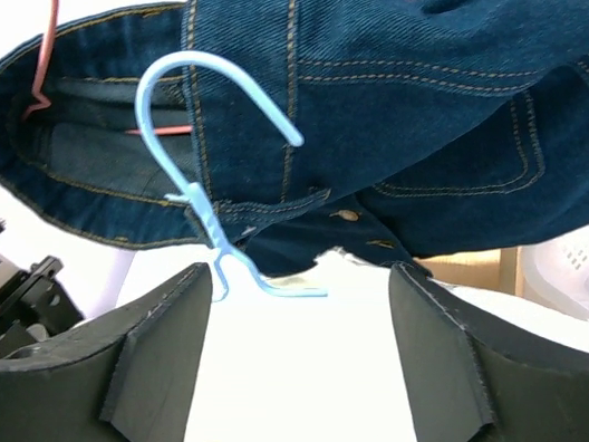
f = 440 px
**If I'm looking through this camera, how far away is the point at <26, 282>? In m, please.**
0.262

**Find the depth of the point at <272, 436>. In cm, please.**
24.7

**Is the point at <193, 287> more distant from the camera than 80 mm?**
Yes

